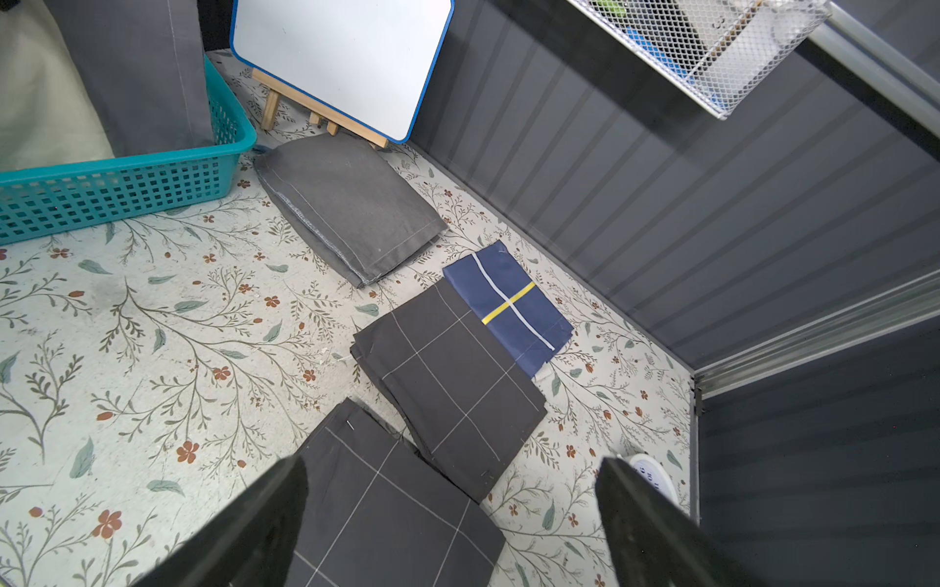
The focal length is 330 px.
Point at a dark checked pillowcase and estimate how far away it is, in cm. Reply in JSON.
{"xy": [468, 402], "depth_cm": 42.8}
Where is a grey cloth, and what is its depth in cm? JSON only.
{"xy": [357, 213], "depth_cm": 50.0}
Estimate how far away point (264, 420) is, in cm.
34.9
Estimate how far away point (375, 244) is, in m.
0.494
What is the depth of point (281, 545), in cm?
8.3
